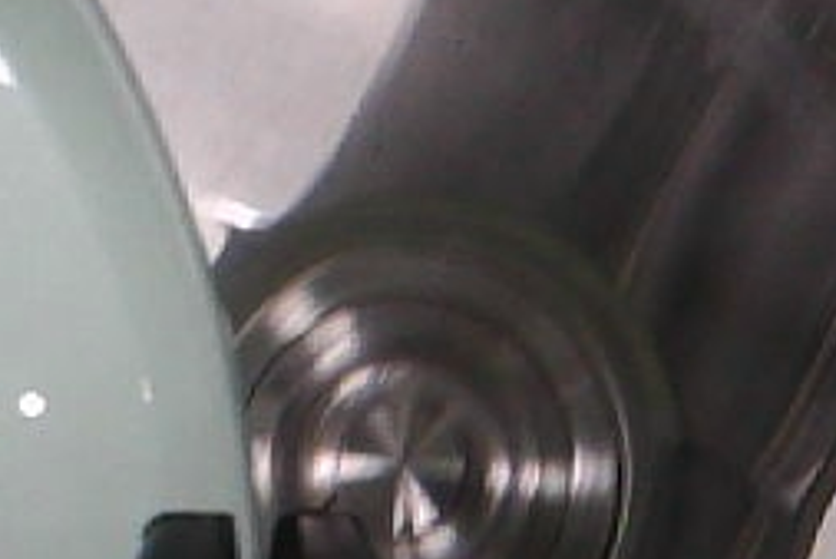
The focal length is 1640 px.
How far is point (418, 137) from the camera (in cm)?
41.7
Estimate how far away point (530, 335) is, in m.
0.406
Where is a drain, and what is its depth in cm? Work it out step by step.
Location: (454, 391)
Edges: (256, 243), (620, 554)
Size in pixels = √((620 - 256)² + (554 - 243)²) = 479 px
True size ≈ 11.8 cm
Distance = focal length · true size / size in pixels = 1640 · 11.8 / 479 = 40.4 cm
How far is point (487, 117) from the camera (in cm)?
41.6
